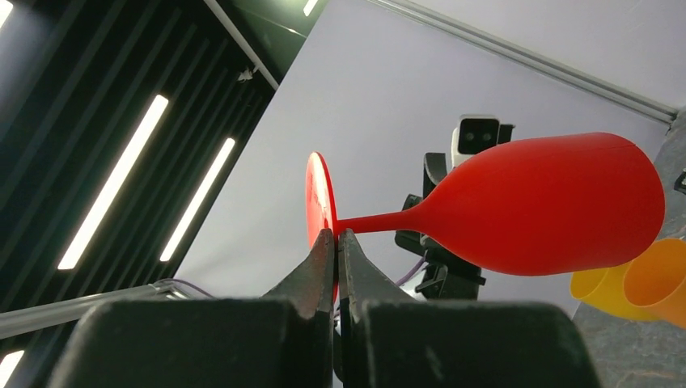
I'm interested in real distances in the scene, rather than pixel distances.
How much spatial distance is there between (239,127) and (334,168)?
2.031m

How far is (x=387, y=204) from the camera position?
927mm

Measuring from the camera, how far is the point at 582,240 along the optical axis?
15.0 centimetres

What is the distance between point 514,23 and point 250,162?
0.767m

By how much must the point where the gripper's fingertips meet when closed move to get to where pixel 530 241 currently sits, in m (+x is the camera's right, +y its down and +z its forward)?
(0.084, 0.004, 0.003)

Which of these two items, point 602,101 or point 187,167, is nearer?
point 602,101

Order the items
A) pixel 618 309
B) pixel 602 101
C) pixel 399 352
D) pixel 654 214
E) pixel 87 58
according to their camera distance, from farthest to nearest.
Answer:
1. pixel 87 58
2. pixel 602 101
3. pixel 618 309
4. pixel 654 214
5. pixel 399 352

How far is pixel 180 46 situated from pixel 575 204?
231.7 centimetres

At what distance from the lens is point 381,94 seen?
962mm

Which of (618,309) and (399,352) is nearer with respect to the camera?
(399,352)

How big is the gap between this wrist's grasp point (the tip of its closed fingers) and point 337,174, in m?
0.807

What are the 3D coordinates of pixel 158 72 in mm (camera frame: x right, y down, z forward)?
(-1056, -712, 2011)

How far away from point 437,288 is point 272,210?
613 mm

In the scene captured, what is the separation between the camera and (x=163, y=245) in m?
2.723

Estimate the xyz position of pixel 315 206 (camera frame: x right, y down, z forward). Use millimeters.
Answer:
(-13, 6, 177)

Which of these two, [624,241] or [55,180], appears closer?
[624,241]

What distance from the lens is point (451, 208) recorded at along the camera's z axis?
162 millimetres

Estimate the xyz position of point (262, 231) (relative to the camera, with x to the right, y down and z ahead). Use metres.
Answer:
(-0.218, 0.101, 0.968)

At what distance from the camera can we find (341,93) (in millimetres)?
979

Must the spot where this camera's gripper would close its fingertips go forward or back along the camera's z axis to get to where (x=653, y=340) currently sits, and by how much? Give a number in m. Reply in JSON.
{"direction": "forward", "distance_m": 0.388}

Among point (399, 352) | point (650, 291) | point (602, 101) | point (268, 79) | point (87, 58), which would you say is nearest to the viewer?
point (399, 352)

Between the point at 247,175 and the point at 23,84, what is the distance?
131.2 centimetres

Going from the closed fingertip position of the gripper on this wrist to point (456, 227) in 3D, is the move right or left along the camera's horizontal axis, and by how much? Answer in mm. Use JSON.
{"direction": "right", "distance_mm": 55}

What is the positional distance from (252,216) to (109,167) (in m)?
1.572

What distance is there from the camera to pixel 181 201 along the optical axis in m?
2.664

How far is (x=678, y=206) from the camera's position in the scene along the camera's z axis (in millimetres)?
632

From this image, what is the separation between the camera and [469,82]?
3.056 ft
